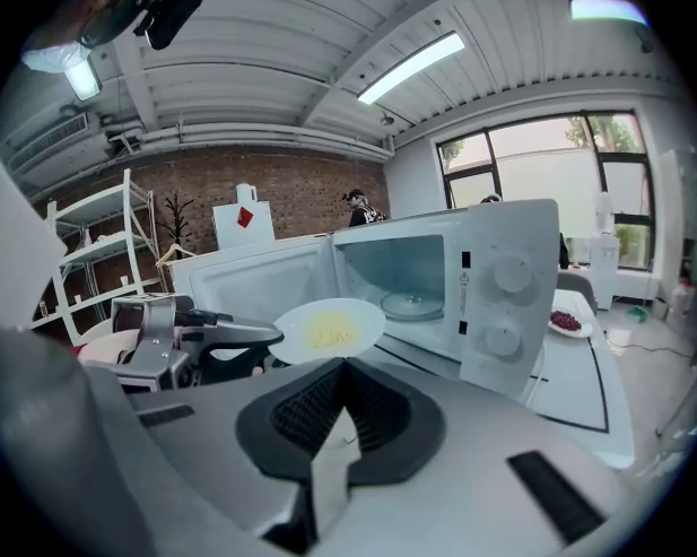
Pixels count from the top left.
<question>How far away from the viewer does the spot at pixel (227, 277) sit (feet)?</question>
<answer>0.9</answer>
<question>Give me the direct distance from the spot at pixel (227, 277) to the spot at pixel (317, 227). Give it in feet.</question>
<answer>7.5</answer>
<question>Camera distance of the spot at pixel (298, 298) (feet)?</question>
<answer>1.2</answer>
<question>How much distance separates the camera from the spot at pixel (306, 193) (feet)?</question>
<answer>7.3</answer>
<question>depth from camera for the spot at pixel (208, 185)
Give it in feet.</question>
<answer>4.9</answer>
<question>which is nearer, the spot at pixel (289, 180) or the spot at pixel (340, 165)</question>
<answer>spot at pixel (289, 180)</answer>
